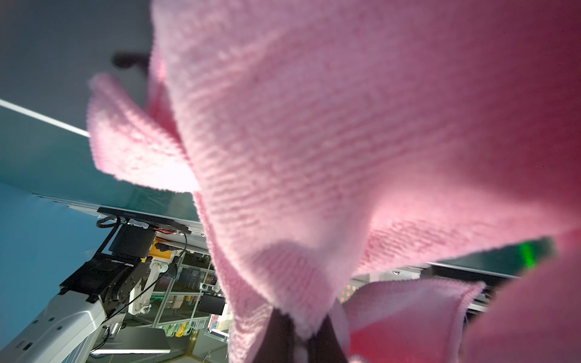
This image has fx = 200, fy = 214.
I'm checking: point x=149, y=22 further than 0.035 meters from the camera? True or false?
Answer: True
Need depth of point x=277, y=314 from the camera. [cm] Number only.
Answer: 8.2
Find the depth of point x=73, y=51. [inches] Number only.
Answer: 2.6
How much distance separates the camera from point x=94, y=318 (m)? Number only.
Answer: 0.323
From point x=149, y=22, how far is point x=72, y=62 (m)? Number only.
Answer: 0.042
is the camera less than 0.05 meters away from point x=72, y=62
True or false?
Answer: False
